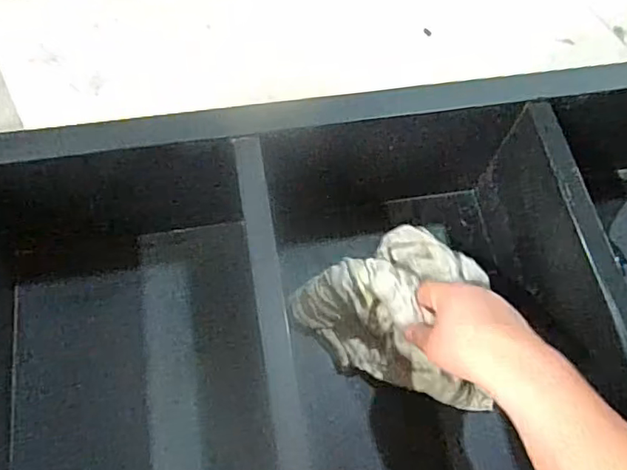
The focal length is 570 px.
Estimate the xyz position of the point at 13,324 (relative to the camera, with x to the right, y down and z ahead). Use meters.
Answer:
(-0.287, 0.086, 0.549)

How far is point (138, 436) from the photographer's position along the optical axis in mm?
531

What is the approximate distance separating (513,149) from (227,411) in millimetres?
366

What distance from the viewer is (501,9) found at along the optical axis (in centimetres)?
77.7

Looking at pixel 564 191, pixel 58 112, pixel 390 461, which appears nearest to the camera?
pixel 564 191

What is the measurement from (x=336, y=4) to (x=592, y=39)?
346 millimetres

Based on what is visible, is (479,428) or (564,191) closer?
(564,191)

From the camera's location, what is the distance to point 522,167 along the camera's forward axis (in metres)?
0.53

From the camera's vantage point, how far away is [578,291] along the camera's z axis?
18.43 inches

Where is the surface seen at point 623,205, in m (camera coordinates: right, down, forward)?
(0.349, -0.033, 0.646)

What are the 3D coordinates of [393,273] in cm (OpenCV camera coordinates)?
(7.1, 3.4, 50.9)

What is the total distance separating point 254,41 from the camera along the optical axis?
74.2 centimetres

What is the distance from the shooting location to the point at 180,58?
0.73 m

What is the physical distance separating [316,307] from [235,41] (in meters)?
0.39

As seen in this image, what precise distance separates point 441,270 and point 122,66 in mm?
464

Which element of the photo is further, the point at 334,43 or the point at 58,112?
the point at 334,43

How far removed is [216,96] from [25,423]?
0.42 meters

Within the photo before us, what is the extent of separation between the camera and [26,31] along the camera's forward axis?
71.6 cm

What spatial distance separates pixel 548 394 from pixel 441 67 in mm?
502

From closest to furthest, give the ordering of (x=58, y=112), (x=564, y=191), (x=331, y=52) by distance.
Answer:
(x=564, y=191), (x=58, y=112), (x=331, y=52)

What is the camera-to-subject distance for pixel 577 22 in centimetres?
77.2

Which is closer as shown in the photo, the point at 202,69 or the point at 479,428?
the point at 479,428

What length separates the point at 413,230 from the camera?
580 mm
